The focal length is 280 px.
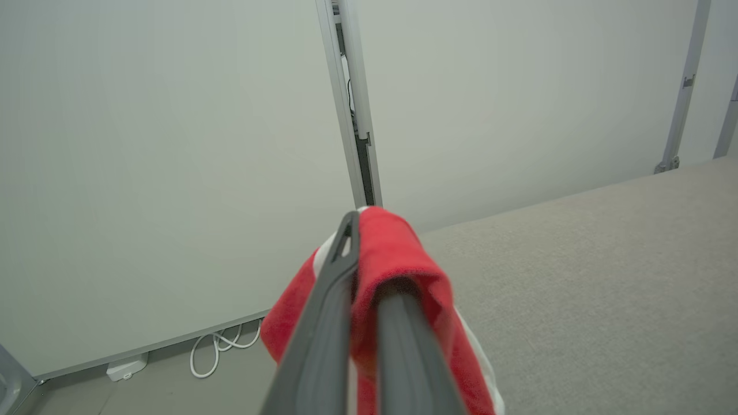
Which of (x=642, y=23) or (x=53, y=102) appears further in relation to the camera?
(x=642, y=23)

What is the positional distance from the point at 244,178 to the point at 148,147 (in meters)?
0.188

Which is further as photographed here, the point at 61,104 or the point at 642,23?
the point at 642,23

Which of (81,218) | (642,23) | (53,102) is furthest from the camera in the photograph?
(642,23)

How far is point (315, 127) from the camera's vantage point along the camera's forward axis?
620 millimetres

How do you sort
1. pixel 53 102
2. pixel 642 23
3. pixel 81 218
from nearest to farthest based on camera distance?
1. pixel 53 102
2. pixel 81 218
3. pixel 642 23

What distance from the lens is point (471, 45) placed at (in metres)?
0.625

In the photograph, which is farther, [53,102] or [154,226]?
[154,226]

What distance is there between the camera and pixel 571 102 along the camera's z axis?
0.750 meters

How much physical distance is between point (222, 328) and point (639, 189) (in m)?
1.009

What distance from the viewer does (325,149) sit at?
0.643 metres

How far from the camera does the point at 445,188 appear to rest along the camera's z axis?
76.7 cm

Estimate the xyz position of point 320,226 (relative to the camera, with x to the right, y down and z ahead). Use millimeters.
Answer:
(-115, 51, 716)

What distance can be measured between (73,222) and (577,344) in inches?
34.28

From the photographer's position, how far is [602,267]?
0.332 metres

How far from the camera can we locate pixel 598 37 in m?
0.690

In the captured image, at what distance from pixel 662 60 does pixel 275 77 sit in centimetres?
108.8

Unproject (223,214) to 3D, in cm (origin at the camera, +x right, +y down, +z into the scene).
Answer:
(-32.4, 1.8, 63.9)

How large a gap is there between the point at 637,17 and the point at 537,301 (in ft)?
2.940

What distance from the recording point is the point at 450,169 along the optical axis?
2.440 feet

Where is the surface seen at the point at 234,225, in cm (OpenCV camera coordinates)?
(-30.7, 4.4, 65.6)

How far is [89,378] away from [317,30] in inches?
42.61

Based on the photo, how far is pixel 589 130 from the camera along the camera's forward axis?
80.7 centimetres
